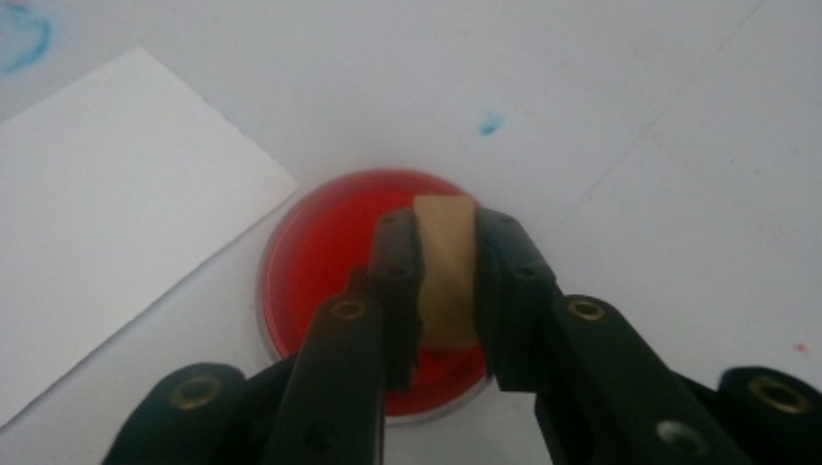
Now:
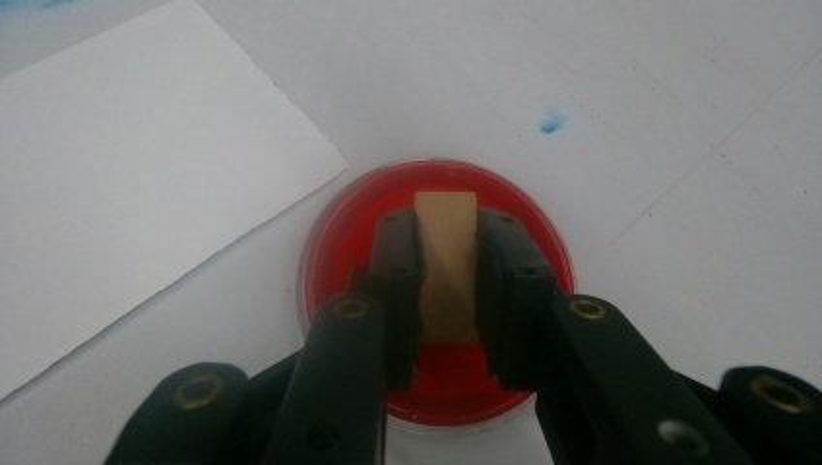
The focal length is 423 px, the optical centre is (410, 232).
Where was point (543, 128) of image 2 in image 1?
[482, 130]
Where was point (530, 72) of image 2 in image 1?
[465, 80]
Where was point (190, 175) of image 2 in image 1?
[152, 211]
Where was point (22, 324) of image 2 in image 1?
out of view
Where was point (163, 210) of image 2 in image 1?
[128, 246]
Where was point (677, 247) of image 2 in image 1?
[617, 225]
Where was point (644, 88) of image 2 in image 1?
[574, 82]
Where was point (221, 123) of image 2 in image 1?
[178, 159]
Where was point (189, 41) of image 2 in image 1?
[142, 88]
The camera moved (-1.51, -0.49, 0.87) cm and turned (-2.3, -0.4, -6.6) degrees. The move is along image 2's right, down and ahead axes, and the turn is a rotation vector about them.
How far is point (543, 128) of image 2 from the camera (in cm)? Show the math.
In image 1: (482, 130)
Lens distortion: small
With the camera's turn undone = (482, 130) rotated by (2.3, 0.4, 6.6) degrees = (498, 121)
Disparity in x = 498 - 543 = -45 px
Pixels from centre = 498 - 410 = 88 px
Depth = (focal length * move right - pixels from centre * move ahead) / disparity = (423 * (-1.51) - 88 * 0.87) / (-45) = (-638.73 - 76.56) / (-45) = -715.29 / (-45) = 15.9 cm
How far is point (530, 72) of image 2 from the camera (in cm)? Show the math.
In image 1: (465, 80)
Lens distortion: small
With the camera's turn undone = (465, 80) rotated by (2.3, 0.4, 6.6) degrees = (487, 68)
Disparity in x = 487 - 530 = -43 px
Pixels from centre = 487 - 410 = 77 px
Depth = (focal length * move right - pixels from centre * move ahead) / disparity = (423 * (-1.51) - 77 * 0.87) / (-43) = (-638.73 - 66.99) / (-43) = -705.72 / (-43) = 16.4 cm
